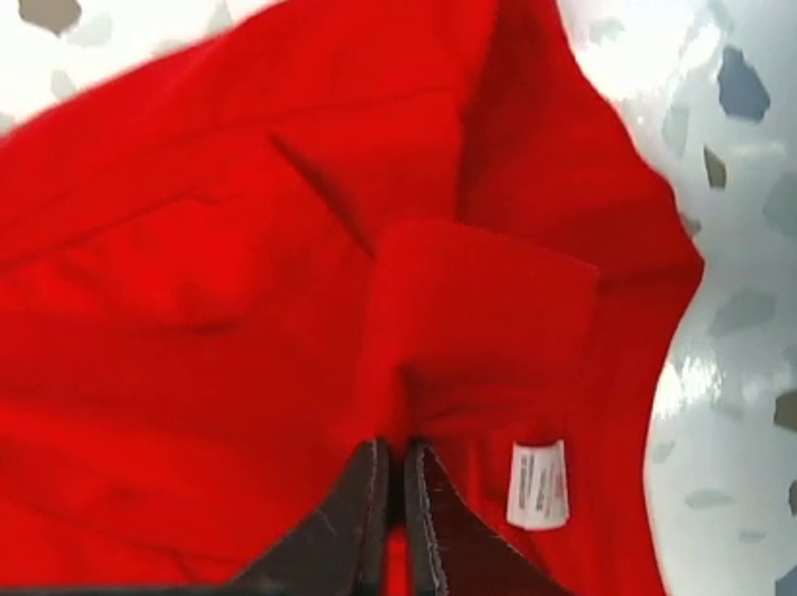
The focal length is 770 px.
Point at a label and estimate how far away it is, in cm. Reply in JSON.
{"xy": [537, 503], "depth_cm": 23.8}
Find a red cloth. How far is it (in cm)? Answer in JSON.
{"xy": [84, 348], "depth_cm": 25.1}
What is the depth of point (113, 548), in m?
0.267
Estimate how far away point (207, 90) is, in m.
0.224
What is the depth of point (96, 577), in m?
0.269
